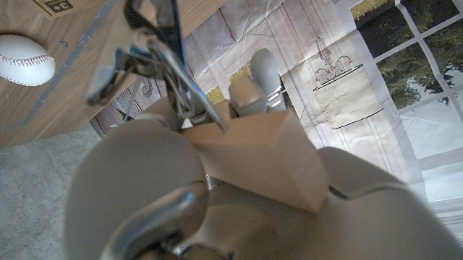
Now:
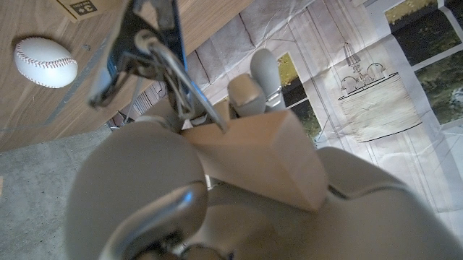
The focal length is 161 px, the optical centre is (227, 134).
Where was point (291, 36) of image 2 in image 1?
[269, 31]
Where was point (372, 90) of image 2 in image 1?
[342, 81]
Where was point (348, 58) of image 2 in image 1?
[320, 51]
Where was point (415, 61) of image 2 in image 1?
[376, 54]
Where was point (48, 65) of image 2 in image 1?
[24, 62]
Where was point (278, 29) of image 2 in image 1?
[257, 24]
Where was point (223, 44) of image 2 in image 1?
[205, 39]
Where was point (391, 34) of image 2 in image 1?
[356, 29]
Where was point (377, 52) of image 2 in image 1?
[345, 45]
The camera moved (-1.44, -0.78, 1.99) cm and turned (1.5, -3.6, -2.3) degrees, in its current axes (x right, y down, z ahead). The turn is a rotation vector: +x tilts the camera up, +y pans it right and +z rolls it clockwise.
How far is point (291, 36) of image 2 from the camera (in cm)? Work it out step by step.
Same point in image 1: (269, 31)
Lens distortion: small, but non-square pixels can throw off triangulation
Estimated depth ≈ 42.2 cm
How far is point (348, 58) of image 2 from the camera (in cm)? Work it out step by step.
Same point in image 1: (320, 51)
Lens distortion: small, but non-square pixels can throw off triangulation
Estimated depth ≈ 37.3 cm
